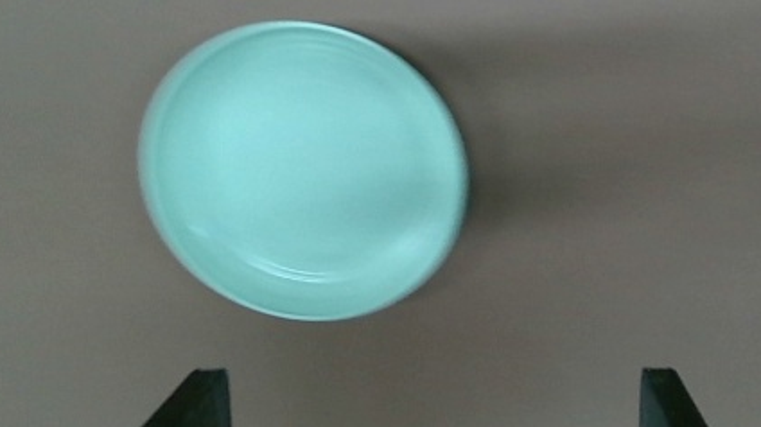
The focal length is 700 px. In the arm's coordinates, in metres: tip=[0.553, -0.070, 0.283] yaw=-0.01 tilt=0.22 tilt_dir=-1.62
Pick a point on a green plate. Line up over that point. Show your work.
Green plate: pixel (306, 165)
Going straight down, the gripper lands at: (467, 79)
Offset right in the image ≈ -0.105 m
Offset up in the image ≈ -0.053 m
Image right, in the arm's axes = (cos(yaw), sin(yaw)) = (cos(-0.01), sin(-0.01)) = (1.000, -0.010)
Image up, in the arm's axes = (-sin(yaw), cos(yaw)) = (0.010, 1.000)
Move = offset right × image right + offset up × image up = -0.105 × (1.000, -0.010) + (-0.053) × (0.010, 1.000) = (-0.106, -0.052) m
New position = tip + move = (0.553, -0.070) + (-0.106, -0.052) = (0.447, -0.122) m
Distance to move = √((-0.106)² + (-0.052)²) = 0.118 m
Lined up before the move (within 0.02 m)? 0.118 ≥ 0.02, so no
